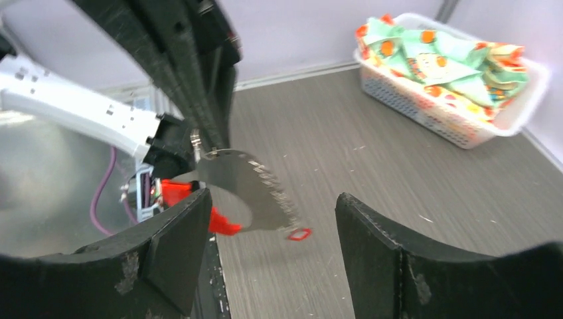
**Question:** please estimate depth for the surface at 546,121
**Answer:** The photo places the surface at 546,121 at a depth of 62.4 cm.

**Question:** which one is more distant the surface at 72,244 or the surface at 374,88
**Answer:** In terms of distance to the camera, between the surface at 72,244 and the surface at 374,88 the larger belongs to the surface at 374,88.

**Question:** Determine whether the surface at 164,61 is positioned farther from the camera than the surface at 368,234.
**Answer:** yes

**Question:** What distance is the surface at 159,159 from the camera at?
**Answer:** The camera depth at the surface at 159,159 is 43.6 cm.

